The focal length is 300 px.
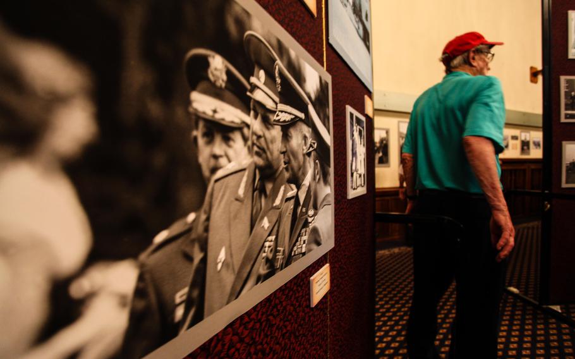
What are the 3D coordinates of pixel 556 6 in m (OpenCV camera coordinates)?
(2.20, -1.41, 2.45)

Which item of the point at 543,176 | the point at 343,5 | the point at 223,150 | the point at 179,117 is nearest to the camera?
the point at 179,117

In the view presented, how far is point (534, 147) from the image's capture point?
679cm

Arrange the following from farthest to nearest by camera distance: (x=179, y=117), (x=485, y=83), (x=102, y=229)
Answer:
(x=485, y=83) → (x=179, y=117) → (x=102, y=229)

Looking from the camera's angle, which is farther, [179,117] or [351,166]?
[351,166]

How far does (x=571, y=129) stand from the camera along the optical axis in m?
2.46

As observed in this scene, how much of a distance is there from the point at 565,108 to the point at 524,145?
201 inches

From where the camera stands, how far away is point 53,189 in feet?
0.76

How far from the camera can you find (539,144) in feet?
22.5

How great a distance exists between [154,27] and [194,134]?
12 cm

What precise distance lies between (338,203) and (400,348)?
155cm

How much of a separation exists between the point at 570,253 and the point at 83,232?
11.3 feet

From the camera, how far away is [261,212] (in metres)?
0.51

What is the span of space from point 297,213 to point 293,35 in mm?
388

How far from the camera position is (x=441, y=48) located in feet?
16.7

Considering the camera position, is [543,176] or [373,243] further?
[543,176]

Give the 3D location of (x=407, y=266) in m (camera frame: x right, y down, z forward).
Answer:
(1.45, 1.05, 3.63)

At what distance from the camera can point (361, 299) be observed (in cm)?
131

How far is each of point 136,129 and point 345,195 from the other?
33.1 inches

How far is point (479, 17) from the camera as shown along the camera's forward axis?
558 centimetres

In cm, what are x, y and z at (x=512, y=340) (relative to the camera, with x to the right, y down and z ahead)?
(154, 110, 205)

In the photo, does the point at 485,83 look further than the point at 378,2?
No

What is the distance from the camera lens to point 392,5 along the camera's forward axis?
456 centimetres
